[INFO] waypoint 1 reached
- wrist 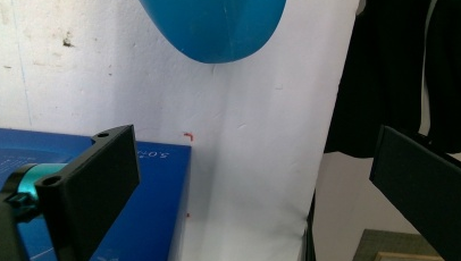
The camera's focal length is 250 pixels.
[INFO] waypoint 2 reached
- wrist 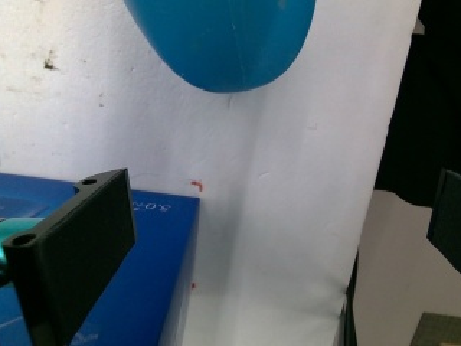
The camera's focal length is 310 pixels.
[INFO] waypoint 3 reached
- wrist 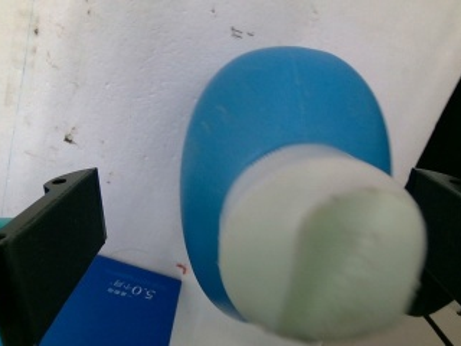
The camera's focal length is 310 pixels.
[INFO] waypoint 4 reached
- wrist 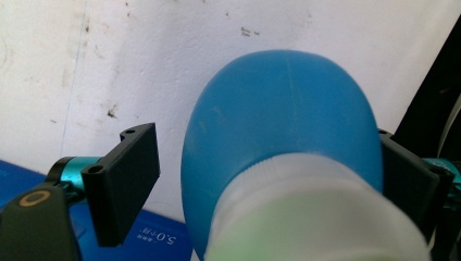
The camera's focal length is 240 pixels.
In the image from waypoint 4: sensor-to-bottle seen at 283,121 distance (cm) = 7.1
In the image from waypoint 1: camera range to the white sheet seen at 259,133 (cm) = 25.5
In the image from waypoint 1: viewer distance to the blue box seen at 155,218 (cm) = 14.4
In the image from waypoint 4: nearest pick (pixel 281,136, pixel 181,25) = pixel 281,136
